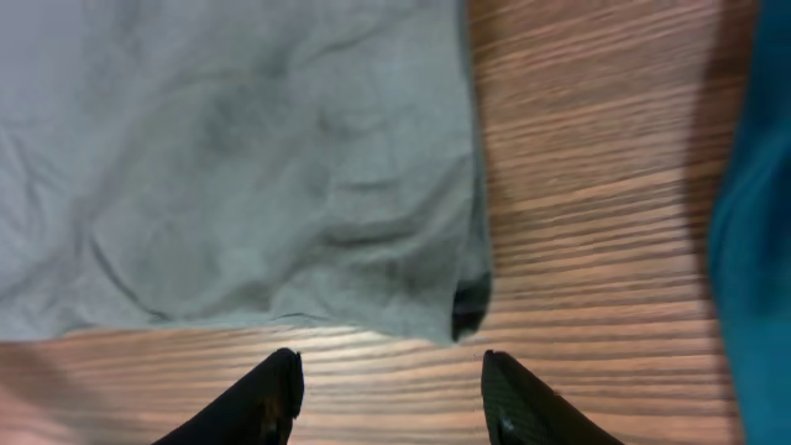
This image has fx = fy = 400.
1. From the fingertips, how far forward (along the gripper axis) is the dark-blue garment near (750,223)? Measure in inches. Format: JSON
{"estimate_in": 1.5}
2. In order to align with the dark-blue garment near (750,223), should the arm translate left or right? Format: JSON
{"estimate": "right"}
